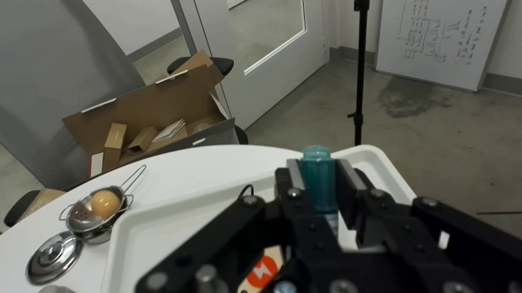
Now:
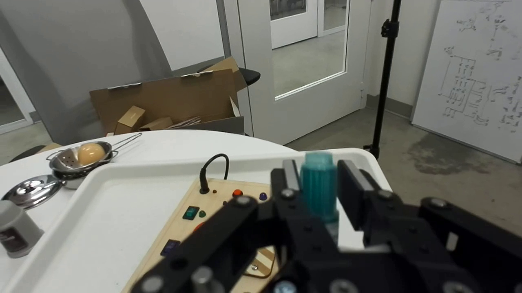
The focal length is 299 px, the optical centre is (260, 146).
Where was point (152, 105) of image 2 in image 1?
[131, 117]
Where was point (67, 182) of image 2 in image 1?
[91, 239]
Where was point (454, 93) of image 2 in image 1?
[412, 35]
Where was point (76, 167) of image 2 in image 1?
[95, 221]
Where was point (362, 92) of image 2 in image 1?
[324, 46]
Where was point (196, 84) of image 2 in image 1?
[172, 87]
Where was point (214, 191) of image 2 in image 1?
hidden
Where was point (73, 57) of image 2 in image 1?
[33, 87]
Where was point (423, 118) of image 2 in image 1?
[386, 64]
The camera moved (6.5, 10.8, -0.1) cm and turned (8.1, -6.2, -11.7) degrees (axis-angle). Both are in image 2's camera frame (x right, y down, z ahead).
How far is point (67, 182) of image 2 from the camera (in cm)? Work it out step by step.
Match in image 1: (91, 239)
Lens distortion: small
Without the rotation = (91, 239) rotated by (-8.1, 6.2, 11.7) degrees = (106, 247)
Parallax in y = 247 - 182 = 65 px
Pixels from centre = 247 - 146 = 101 px
Depth = (focal length * move down - pixels from centre * move ahead) / parallax = (299 * 10.8 - 101 * (-0.1)) / 65 = (3229.2 - (-10.1)) / 65 = 3239.3 / 65 = 49.8 cm
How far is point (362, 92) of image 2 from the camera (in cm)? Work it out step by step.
Match in image 1: (324, 46)
Lens distortion: small
Without the rotation = (324, 46) rotated by (-8.1, 6.2, 11.7) degrees = (371, 107)
Parallax in y = 107 - 92 = 15 px
Pixels from centre = 107 - 146 = -39 px
Depth = (focal length * move down - pixels from centre * move ahead) / parallax = (299 * 10.8 - (-39) * (-0.1)) / 15 = (3229.2 - 3.9) / 15 = 3225.3 / 15 = 215.0 cm
